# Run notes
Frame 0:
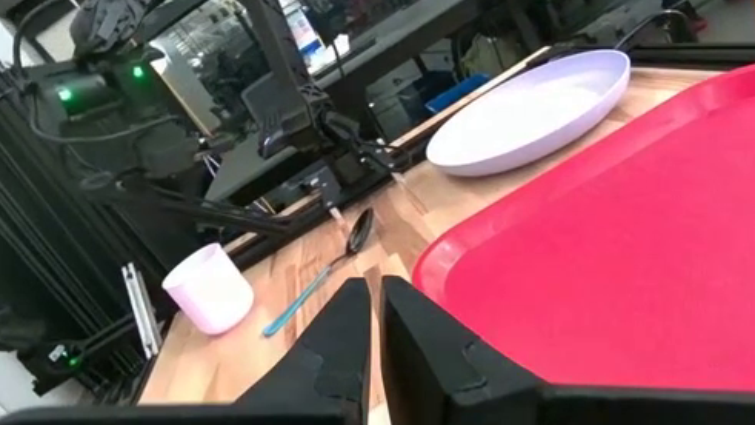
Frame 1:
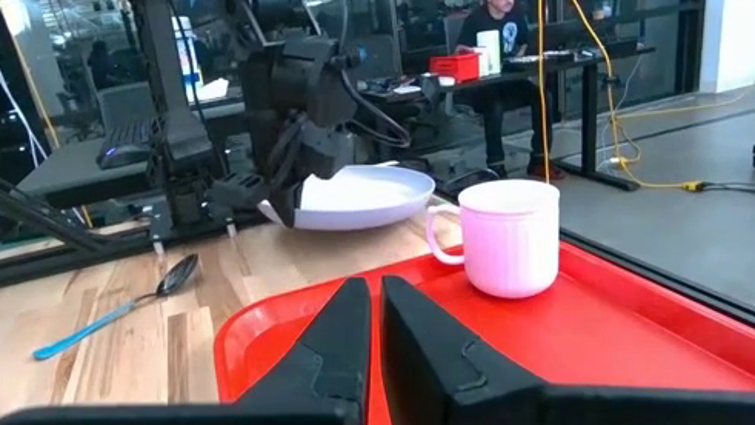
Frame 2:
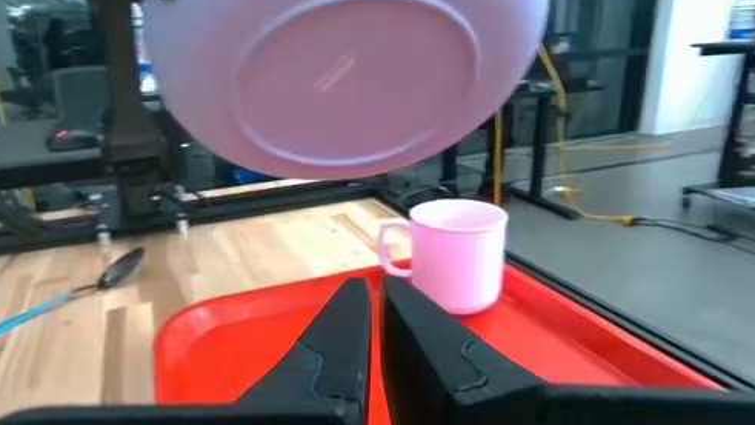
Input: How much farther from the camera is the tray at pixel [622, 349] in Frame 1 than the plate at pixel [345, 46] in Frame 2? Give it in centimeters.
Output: 10.0 centimetres
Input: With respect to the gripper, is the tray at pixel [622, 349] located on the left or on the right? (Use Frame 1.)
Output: right
